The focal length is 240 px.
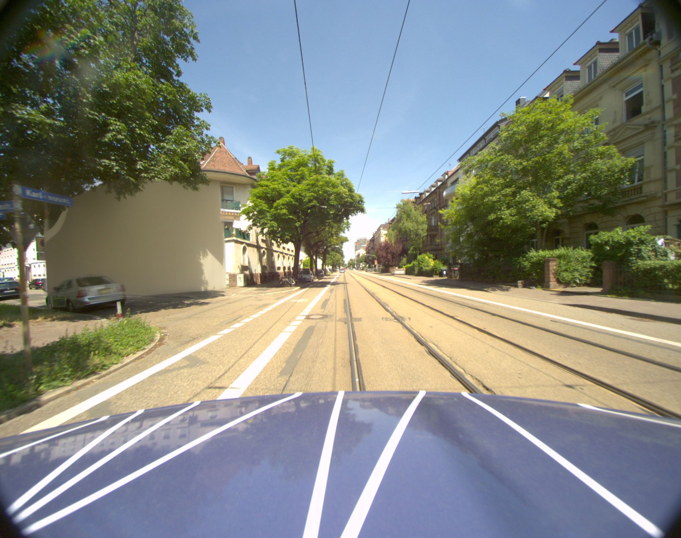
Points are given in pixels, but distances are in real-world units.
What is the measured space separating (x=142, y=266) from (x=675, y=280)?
125 ft

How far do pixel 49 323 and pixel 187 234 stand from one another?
1597 centimetres

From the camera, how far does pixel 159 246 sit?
24.9 metres

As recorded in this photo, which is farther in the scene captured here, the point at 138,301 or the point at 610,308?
the point at 138,301

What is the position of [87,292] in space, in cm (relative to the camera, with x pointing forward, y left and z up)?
(1046, 1098, -103)

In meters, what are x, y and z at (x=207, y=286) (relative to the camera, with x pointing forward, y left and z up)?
(21.27, 11.71, -1.59)

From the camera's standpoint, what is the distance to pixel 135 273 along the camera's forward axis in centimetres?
2757

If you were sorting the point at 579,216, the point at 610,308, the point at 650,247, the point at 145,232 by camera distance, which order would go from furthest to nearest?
the point at 145,232, the point at 579,216, the point at 650,247, the point at 610,308

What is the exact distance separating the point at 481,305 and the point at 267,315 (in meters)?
8.10

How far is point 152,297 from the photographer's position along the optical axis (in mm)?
17297

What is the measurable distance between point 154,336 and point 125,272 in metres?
30.3

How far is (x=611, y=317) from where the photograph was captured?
6.77 m

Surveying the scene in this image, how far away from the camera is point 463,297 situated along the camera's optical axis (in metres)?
11.2

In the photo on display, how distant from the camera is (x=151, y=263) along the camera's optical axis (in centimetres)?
2625

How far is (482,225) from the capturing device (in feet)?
55.8

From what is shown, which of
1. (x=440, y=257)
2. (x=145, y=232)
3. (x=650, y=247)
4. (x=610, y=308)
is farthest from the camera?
(x=440, y=257)

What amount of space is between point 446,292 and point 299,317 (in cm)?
901

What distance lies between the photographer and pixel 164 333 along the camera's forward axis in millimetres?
7168

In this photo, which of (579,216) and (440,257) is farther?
(440,257)

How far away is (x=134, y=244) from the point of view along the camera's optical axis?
2740 centimetres

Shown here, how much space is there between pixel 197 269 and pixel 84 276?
2596cm

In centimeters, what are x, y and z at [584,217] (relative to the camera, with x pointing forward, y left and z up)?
(1692, -1730, 363)

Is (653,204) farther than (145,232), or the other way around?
(145,232)
